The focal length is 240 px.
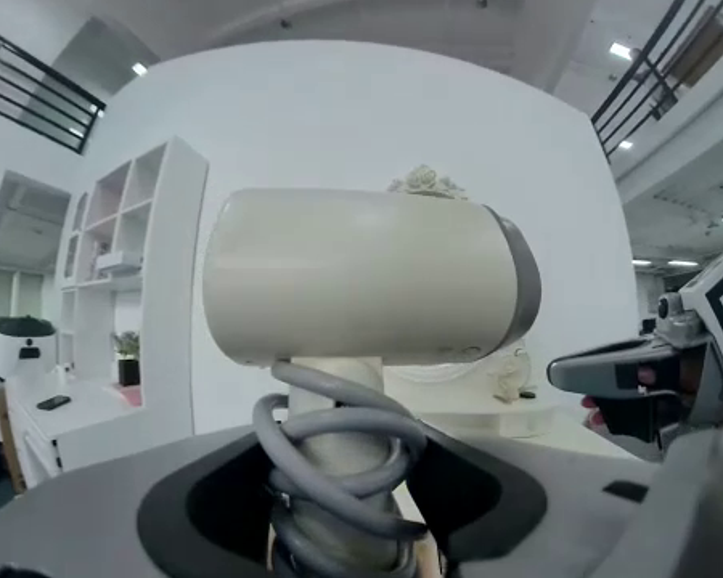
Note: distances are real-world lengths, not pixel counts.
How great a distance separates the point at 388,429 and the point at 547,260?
0.911 m

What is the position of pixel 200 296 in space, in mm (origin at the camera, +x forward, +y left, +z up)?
(924, 696, -24)

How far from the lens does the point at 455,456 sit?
6.9cm

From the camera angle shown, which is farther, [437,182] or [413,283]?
[437,182]

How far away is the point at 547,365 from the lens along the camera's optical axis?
67.4 cm

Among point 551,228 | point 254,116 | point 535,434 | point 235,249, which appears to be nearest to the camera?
point 235,249

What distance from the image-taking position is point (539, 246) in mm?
738

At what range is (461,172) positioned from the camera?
80.5cm

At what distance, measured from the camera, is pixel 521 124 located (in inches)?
32.60

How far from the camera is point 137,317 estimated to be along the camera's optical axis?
0.960 m

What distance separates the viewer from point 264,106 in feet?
3.346

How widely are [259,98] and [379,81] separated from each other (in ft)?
2.041

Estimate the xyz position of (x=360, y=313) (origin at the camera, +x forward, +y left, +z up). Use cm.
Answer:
(8.9, 0.0, -0.9)

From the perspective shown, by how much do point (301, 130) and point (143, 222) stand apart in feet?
2.720

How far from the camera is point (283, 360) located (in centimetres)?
9.4

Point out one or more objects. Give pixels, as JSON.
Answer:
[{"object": "grey cord", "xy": [333, 512]}]

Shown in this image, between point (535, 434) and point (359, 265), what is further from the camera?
point (535, 434)

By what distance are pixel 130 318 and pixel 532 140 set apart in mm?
2064
